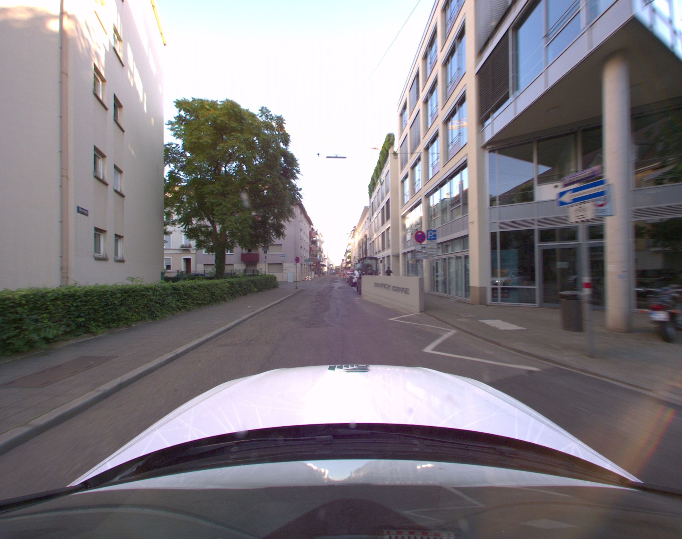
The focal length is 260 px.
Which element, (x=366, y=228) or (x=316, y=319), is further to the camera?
(x=366, y=228)

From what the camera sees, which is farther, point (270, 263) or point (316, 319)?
point (270, 263)

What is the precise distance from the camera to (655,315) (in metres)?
5.21

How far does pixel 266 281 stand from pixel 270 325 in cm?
1379

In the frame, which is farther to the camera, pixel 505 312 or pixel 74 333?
pixel 505 312

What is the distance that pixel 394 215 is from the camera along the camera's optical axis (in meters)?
27.8

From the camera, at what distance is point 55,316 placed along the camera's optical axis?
5.19 metres

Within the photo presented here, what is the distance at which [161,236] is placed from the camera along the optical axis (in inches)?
669

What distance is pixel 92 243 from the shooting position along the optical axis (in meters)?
8.51

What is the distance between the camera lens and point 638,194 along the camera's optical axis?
8355 mm

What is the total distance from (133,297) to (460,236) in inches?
521

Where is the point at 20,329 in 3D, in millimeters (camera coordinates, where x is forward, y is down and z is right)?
(4592, 1090, -5854)

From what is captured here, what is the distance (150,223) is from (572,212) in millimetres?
18489

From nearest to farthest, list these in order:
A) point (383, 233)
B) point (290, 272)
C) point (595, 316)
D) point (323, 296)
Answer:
point (595, 316)
point (323, 296)
point (383, 233)
point (290, 272)

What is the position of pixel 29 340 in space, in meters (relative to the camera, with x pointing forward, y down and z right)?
(4.67, 1.32, -5.79)

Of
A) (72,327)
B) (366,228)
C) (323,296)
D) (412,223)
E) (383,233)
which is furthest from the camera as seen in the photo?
(366,228)

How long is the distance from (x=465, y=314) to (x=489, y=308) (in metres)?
1.60

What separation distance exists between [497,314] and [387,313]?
3480 millimetres

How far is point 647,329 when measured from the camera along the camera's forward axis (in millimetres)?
5899

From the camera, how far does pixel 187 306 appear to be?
9.86 metres

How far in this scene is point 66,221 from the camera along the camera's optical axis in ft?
24.3

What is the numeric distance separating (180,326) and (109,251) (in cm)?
548

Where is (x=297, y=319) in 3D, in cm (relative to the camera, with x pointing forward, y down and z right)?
(795, 158, -150)
